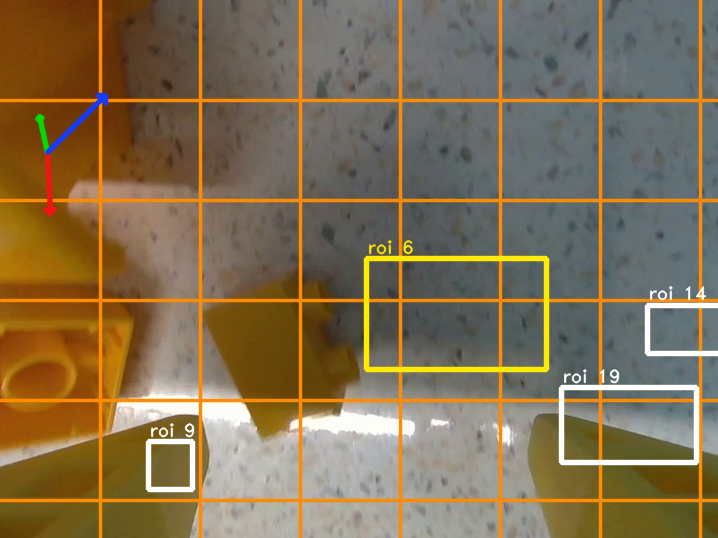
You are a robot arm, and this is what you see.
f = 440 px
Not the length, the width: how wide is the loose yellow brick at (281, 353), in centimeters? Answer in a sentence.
A grasp on the loose yellow brick at (281, 353) requires a jaw opening of about 2.2 centimetres.

